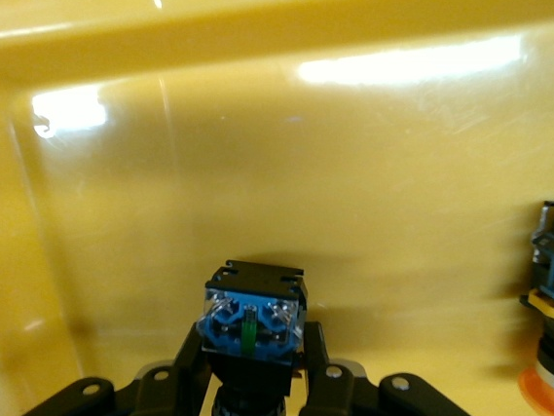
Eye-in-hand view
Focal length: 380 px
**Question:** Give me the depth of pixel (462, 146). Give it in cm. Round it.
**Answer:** 14cm

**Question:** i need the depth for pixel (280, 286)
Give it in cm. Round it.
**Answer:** 13cm

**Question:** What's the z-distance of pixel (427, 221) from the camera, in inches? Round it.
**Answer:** 6in

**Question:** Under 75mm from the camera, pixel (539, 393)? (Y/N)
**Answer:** N

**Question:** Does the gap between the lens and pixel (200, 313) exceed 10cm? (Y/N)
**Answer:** Y

